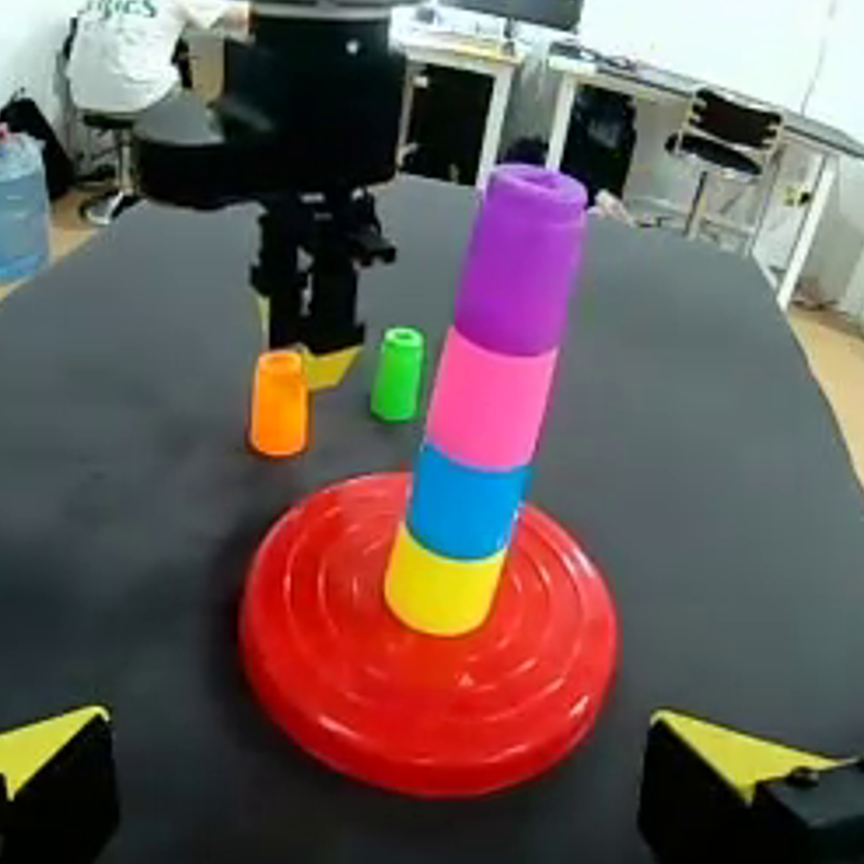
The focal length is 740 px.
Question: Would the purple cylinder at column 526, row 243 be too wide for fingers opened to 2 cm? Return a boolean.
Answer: True

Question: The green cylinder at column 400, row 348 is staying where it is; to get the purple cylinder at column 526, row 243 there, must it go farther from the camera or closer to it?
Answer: farther

